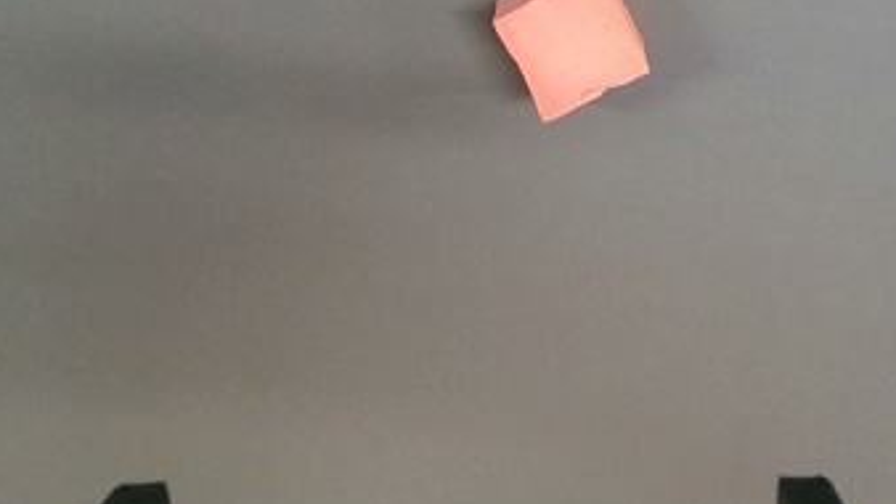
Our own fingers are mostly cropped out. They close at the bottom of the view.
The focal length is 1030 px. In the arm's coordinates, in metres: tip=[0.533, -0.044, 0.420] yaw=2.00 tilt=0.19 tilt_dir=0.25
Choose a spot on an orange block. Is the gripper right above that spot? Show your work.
Orange block: pixel (571, 35)
Going straight down, the gripper lands at: (540, 18)
Error right in the image ≈ 0.016 m
Error up in the image ≈ -0.009 m
Image right, in the arm's axes = (cos(yaw), sin(yaw)) = (cos(2.00), sin(2.00)) = (-0.416, 0.909)
Image up, in the arm's axes = (-sin(yaw), cos(yaw)) = (-0.909, -0.416)
Move = error right × image right + error up × image up = 0.016 × (-0.416, 0.909) + (-0.009) × (-0.909, -0.416) = (0.002, 0.018) m
New position = tip + move = (0.533, -0.044) + (0.002, 0.018) = (0.535, -0.026) m
Length of the move = √(0.002² + 0.018²) = 0.018 m
Lined up (within 0.02 m)? 0.018 < 0.02, so yes
